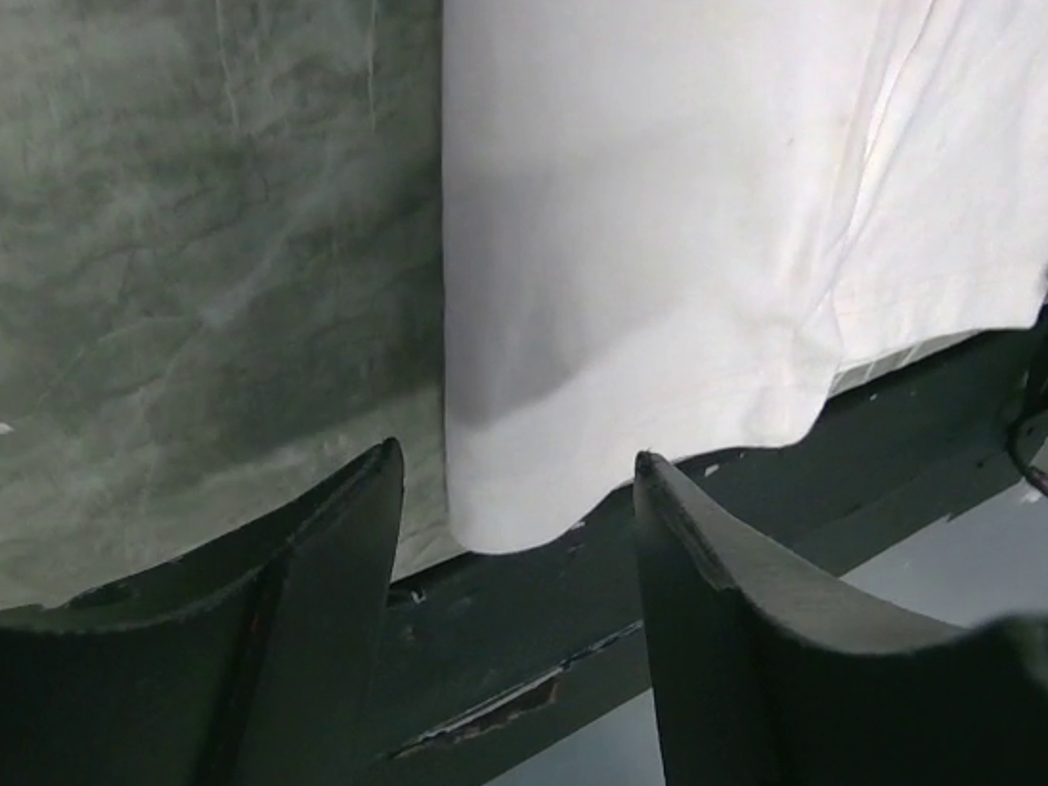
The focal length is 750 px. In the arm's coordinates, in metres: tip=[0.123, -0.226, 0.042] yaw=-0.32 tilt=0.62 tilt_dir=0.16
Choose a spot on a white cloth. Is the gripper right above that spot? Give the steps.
White cloth: at (764, 152)
Going straight down, the gripper lands at: (445, 383)
Error right in the picture: about 0.083 m
Error up in the picture: about 0.042 m
Picture right, in the arm's axes = (cos(yaw), sin(yaw)) = (cos(-0.32), sin(-0.32)) = (0.949, -0.315)
Picture up, in the arm's axes = (-sin(yaw), cos(yaw)) = (0.315, 0.949)
Move = error right * picture right + error up * picture up = 0.083 * (0.949, -0.315) + 0.042 * (0.315, 0.949) = (0.092, 0.014) m
Goal = tip + move = (0.123, -0.226) + (0.092, 0.014) = (0.215, -0.212) m
Distance to move = sqrt(0.092^2 + 0.014^2) = 0.093 m
Lined up (within 0.02 m)? 0.093 >= 0.02, so no
